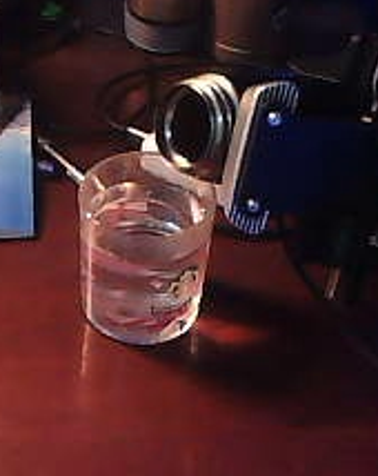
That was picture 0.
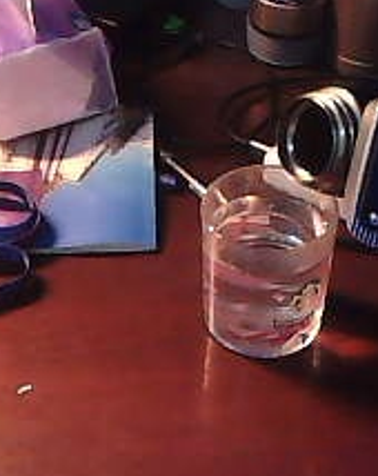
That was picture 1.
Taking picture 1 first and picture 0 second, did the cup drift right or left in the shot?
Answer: left
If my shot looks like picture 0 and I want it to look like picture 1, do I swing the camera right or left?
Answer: left
